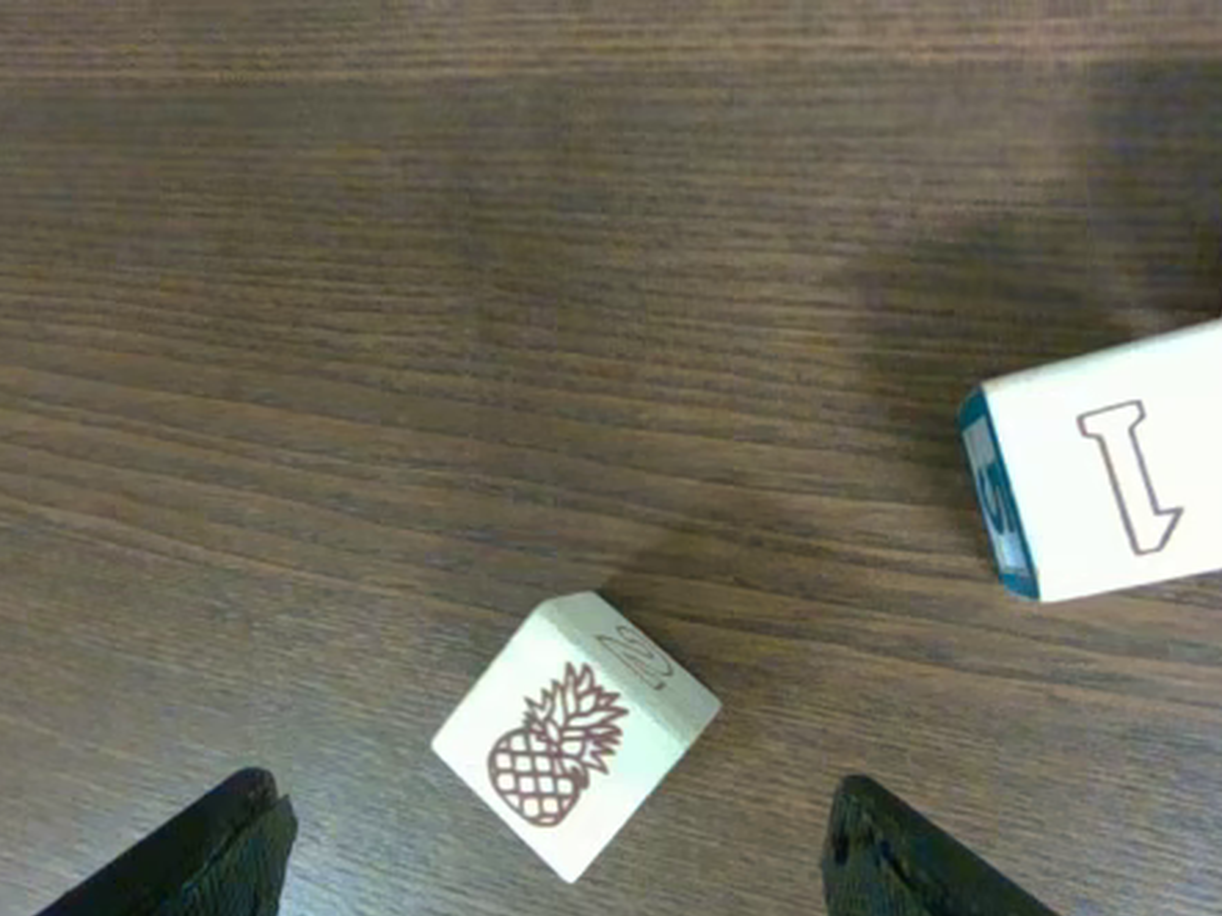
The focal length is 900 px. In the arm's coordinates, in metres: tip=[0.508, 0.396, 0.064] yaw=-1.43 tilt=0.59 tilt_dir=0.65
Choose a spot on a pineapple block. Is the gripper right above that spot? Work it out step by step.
Pineapple block: pixel (586, 713)
Spot straight below the gripper: (628, 753)
Error right in the image ≈ -0.006 m
Error up in the image ≈ 0.005 m
Image right, in the arm's axes = (cos(yaw), sin(yaw)) = (cos(-1.43), sin(-1.43)) = (0.140, -0.990)
Image up, in the arm's axes = (-sin(yaw), cos(yaw)) = (0.990, 0.140)
Move = error right × image right + error up × image up = -0.006 × (0.140, -0.990) + 0.005 × (0.990, 0.140) = (0.004, 0.007) m
New position = tip + move = (0.508, 0.396) + (0.004, 0.007) = (0.512, 0.403) m
Distance to move = √(0.004² + 0.007²) = 0.008 m
Lined up (within 0.02 m)? 0.008 < 0.02, so yes
